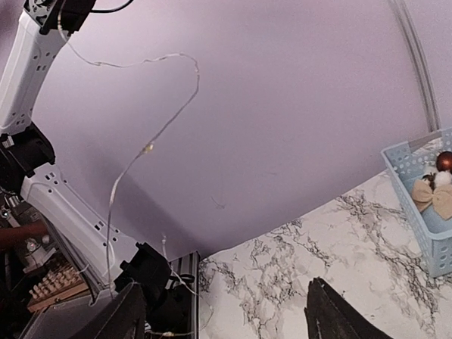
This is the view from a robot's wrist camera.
> Determine whether the blue basket at x=444, y=240 must be displaced right or left in the image frame to align with the gripper.
Left
> Which way should the gripper move sideways to get away from the beige bow at x=441, y=197, left or right?
Left
> To end up at the blue basket at x=444, y=240, does the beige bow at x=441, y=197 have to move farther from the camera or closer to it?
Closer
